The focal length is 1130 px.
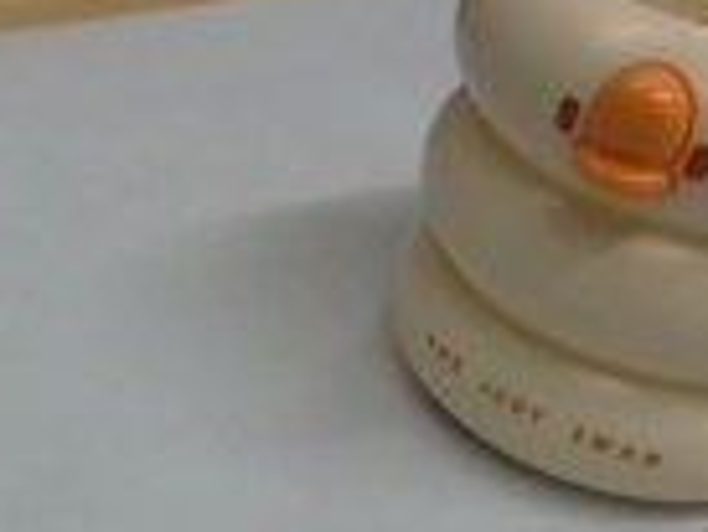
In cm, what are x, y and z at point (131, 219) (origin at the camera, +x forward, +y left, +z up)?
(30.8, 6.1, 1.3)

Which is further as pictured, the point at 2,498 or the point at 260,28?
the point at 260,28

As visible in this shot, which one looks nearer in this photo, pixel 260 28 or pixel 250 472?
pixel 250 472

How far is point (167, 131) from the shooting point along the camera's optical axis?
0.352 m

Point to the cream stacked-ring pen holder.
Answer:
[684,271]

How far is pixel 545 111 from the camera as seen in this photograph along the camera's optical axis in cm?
21.0

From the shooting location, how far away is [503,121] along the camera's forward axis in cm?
22.0

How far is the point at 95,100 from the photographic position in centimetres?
36.0

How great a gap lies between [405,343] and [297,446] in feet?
0.115

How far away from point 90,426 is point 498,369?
87mm

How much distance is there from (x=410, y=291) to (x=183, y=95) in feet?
0.471

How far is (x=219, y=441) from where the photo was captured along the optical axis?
244 mm

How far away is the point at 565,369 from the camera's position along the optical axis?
9.12 inches

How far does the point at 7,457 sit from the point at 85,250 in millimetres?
78

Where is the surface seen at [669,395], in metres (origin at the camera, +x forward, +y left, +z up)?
(0.229, -0.058, -0.025)

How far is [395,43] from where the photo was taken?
42.4 cm

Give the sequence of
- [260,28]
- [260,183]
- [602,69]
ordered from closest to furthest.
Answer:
[602,69] < [260,183] < [260,28]

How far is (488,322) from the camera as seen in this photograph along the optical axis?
0.239m
